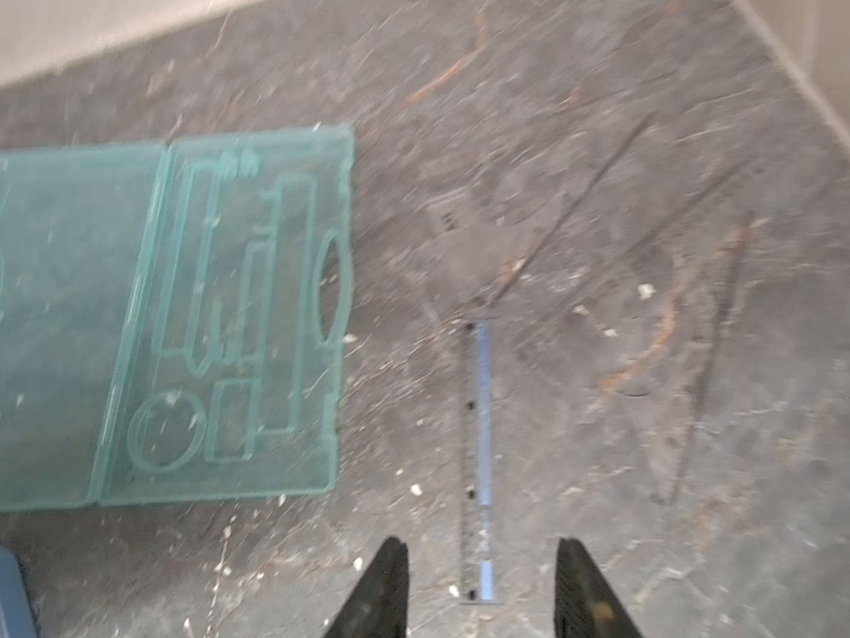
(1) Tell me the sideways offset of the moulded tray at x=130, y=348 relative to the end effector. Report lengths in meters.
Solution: left 0.25
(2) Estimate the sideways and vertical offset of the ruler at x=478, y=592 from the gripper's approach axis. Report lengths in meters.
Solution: left 0.01, then down 0.16
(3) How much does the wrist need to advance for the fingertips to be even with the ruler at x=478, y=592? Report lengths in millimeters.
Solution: 90
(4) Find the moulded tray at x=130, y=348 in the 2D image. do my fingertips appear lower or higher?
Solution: lower
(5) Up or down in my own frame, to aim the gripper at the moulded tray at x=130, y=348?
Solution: down
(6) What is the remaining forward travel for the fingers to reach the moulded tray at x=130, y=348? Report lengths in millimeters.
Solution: 195
